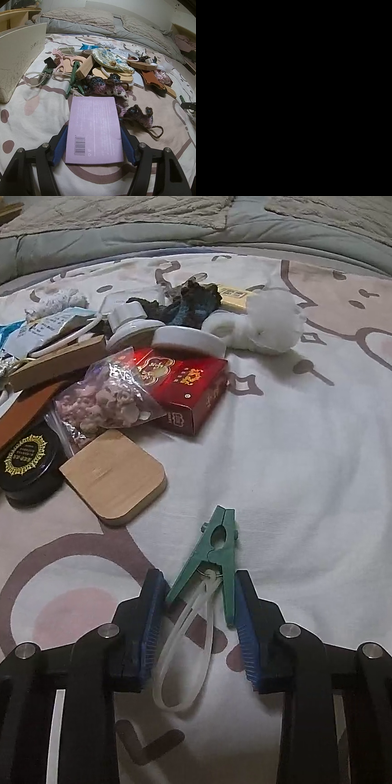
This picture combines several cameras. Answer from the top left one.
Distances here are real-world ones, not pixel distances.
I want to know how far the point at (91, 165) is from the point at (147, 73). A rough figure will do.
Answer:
10 inches
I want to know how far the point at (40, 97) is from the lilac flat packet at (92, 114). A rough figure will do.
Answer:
4 inches
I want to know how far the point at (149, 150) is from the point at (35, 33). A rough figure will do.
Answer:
13 inches
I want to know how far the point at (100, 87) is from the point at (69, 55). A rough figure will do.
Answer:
7 inches
